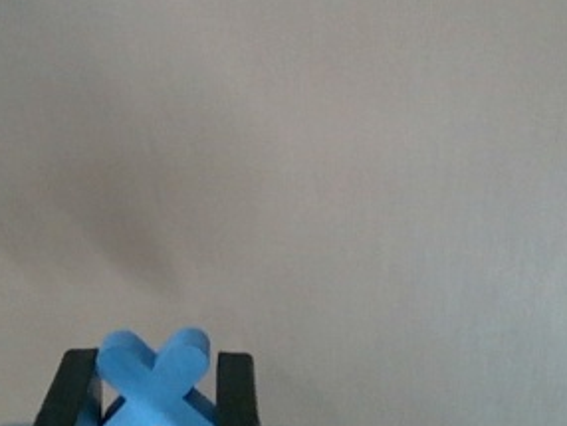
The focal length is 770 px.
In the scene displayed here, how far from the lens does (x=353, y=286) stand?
0.682ft

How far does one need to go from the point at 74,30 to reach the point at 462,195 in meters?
0.108

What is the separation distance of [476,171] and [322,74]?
0.047m

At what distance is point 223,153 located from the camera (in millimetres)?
197

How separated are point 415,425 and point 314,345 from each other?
0.116 feet

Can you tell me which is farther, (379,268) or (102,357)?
(379,268)

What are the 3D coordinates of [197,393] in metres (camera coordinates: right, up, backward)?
(-0.018, -0.037, -0.160)

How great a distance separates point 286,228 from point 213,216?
0.019m

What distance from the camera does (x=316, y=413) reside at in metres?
0.215

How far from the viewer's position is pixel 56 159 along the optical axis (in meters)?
0.195

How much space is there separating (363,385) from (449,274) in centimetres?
3.8

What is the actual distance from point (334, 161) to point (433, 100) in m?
0.029

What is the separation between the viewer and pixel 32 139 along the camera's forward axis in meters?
0.193

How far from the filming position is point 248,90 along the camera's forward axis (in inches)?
7.63

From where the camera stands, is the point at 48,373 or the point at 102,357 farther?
the point at 48,373

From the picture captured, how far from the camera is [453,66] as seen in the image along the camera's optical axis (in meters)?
0.196

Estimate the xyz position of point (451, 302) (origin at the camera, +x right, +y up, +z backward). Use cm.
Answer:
(4.3, -2.3, -21.1)

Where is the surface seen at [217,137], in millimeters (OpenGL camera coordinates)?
(-17, 19, -196)

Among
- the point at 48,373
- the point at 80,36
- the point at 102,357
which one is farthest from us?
the point at 48,373

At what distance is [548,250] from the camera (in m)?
0.209

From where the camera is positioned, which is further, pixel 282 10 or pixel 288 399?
pixel 288 399

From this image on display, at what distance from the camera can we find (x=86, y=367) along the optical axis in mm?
154

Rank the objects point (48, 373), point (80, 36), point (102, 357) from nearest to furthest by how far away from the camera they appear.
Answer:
point (102, 357)
point (80, 36)
point (48, 373)
